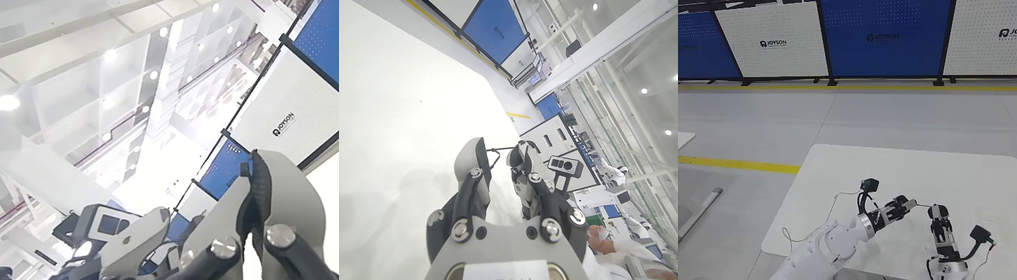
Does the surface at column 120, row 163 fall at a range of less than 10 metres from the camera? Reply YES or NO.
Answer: YES
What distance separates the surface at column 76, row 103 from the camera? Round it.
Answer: 4.9 metres
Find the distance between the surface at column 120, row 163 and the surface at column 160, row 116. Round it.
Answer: 1.2 metres
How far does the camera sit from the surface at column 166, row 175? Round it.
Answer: 5.6 metres
